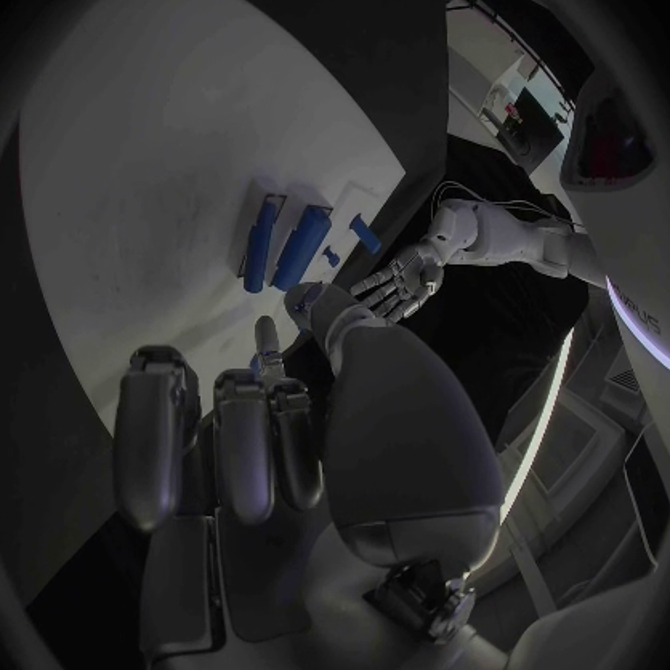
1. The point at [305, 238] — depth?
about 0.151 m
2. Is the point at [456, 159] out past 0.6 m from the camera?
yes
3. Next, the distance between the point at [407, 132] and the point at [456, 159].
about 1.250 m
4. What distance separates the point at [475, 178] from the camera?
about 1.010 m
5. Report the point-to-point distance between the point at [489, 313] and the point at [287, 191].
about 1.168 m
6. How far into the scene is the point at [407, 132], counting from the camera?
about 0.209 m
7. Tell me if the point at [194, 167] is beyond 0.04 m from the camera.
yes
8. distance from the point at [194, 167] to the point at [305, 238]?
about 0.088 m
